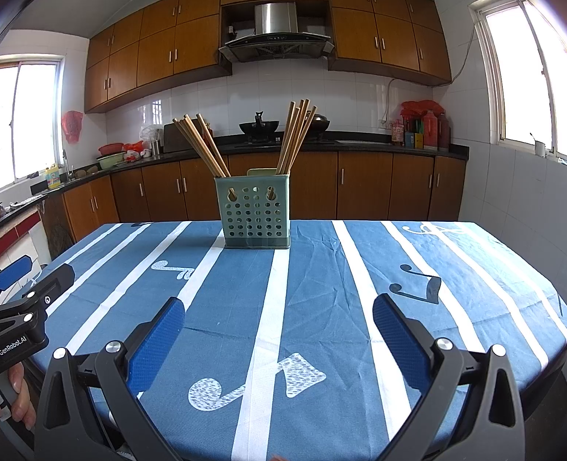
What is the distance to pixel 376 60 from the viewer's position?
1.263m

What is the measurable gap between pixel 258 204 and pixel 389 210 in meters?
1.420

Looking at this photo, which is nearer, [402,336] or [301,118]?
[402,336]

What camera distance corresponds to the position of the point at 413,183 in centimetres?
144.5

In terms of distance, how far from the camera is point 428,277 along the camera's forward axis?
311mm

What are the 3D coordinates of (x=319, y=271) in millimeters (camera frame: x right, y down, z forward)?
(56, 64, 349)

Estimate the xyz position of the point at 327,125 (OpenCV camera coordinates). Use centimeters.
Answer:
(32.5, -77.9, 153.2)

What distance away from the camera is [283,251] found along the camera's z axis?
41.4cm

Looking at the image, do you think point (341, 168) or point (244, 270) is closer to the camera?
point (244, 270)

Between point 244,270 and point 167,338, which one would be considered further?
point 244,270

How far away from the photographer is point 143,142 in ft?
6.033

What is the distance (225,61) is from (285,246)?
1.810m

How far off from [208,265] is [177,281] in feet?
0.209

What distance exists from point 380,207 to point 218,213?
1.177 metres

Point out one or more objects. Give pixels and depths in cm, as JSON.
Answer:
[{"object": "pale green perforated utensil holder", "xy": [257, 212], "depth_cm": 39.7}]

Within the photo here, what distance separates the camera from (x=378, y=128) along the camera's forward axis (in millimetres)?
1801

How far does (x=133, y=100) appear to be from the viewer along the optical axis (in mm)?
1692

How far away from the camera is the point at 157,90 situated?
1.653m
